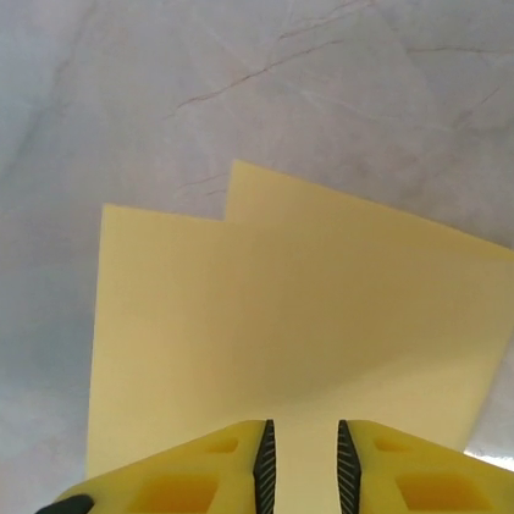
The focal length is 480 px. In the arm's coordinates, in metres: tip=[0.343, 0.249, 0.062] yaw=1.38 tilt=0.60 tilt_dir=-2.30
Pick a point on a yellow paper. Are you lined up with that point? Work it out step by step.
Yellow paper: at (228, 322)
Where the gripper would land if it went straight down: (397, 357)
Offset right in the image ≈ -0.062 m
Offset up in the image ≈ 0.001 m
Image right, in the arm's axes = (cos(yaw), sin(yaw)) = (cos(1.38), sin(1.38)) = (0.190, 0.982)
Image up, in the arm's axes = (-sin(yaw), cos(yaw)) = (-0.982, 0.190)
Move = offset right · image right + offset up · image up = -0.062 · (0.190, 0.982) + 0.001 · (-0.982, 0.190) = (-0.013, -0.061) m
Target = tip + move = (0.343, 0.249) + (-0.013, -0.061) = (0.330, 0.188) m
Distance to move = √((-0.013)² + (-0.061)²) = 0.062 m
Lined up (within 0.02 m)? 0.062 ≥ 0.02, so no
